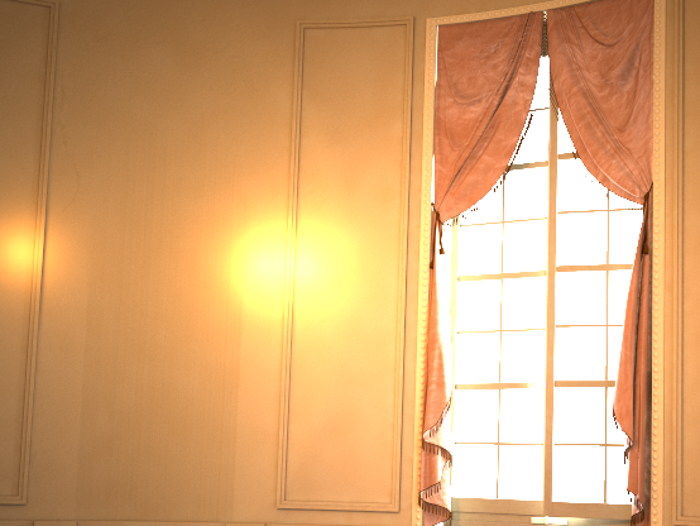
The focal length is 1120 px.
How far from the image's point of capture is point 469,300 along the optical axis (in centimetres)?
638

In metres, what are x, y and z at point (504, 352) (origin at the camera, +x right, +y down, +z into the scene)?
(0.86, 0.50, 6.19)

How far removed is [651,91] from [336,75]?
6.16 ft

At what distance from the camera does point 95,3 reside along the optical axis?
22.1 feet

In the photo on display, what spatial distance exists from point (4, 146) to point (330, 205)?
180cm

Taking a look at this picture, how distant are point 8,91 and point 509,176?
9.23 feet

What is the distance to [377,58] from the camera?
6.59 metres

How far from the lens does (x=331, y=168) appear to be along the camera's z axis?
21.4ft

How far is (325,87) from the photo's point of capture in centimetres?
663

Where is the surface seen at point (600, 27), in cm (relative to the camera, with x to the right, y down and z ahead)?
(134, -126, 597)

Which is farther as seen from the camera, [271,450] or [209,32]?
[209,32]

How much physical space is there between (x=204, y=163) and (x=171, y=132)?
0.85ft

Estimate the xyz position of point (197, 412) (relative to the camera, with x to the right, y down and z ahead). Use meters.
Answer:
(-0.85, 0.84, 6.38)

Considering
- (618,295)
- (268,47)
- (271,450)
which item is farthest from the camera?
(268,47)

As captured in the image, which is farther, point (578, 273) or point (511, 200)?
point (511, 200)

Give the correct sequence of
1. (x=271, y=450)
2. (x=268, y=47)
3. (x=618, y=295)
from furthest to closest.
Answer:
(x=268, y=47), (x=271, y=450), (x=618, y=295)

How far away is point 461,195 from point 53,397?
2.50 m

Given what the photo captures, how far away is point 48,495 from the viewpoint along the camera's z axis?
6.23 metres

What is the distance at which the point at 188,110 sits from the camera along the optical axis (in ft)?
21.9

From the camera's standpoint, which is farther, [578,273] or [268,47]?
[268,47]

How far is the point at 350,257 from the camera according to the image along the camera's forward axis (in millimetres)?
6418

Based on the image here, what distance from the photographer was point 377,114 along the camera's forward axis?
6525 mm

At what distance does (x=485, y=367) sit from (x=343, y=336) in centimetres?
82
